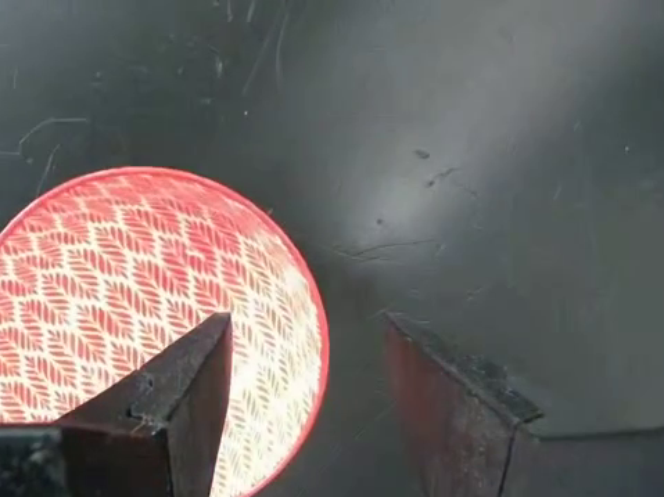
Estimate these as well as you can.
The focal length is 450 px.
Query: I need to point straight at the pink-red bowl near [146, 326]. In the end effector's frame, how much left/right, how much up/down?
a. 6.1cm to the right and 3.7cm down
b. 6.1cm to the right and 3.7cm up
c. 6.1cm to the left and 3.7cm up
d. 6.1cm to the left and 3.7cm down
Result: d
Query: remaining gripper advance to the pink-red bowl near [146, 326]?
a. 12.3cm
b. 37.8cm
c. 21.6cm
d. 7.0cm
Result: d
